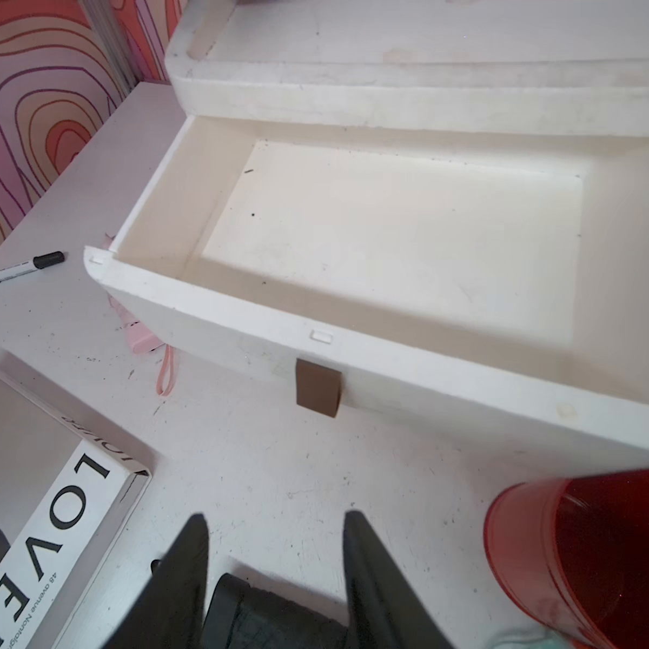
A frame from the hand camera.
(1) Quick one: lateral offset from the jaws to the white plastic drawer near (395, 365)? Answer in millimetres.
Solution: I'd say 45 mm right.
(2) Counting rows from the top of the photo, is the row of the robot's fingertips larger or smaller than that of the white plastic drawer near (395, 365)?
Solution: The row number is larger for the robot's fingertips.
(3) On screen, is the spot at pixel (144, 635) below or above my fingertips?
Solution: The spot at pixel (144, 635) appears below the fingertips in the picture.
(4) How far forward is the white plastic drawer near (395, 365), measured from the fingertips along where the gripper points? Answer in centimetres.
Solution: Around 5.9 cm forward.
